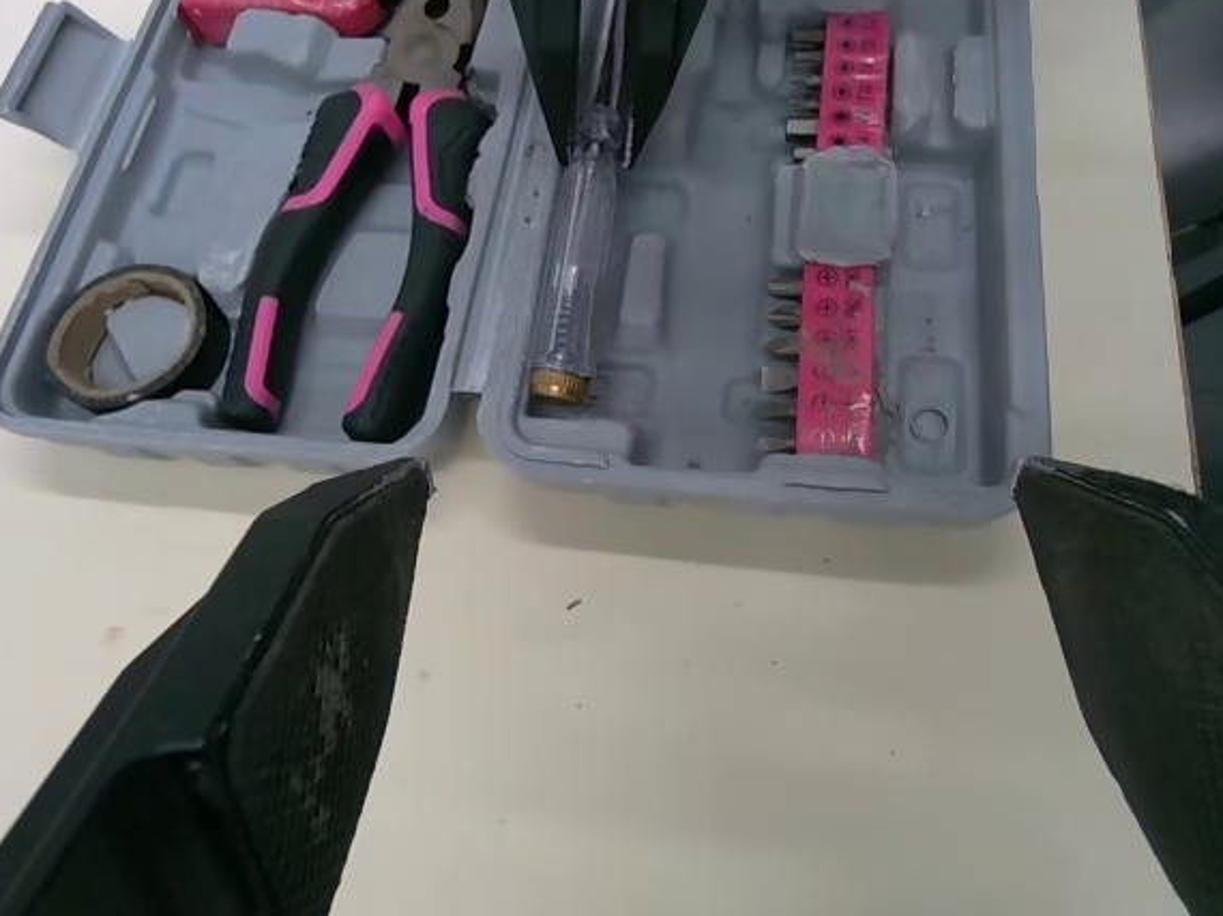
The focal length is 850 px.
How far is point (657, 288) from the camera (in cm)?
20.3
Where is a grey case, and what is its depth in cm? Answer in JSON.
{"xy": [183, 131], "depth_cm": 24.9}
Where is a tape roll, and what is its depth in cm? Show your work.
Location: (78, 337)
Edge pixels: (47, 356), (222, 315)
Size in the image = √((222 - 47)² + (356 - 315)²) = 180 px
Actual size ≈ 4.5 cm
Distance = focal length · actual size / size in the image = 850 · 4.5 / 180 = 21.2 cm
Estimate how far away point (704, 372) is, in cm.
19.9
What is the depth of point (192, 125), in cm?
24.9
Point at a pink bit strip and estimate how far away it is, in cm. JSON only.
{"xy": [378, 112], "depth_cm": 22.3}
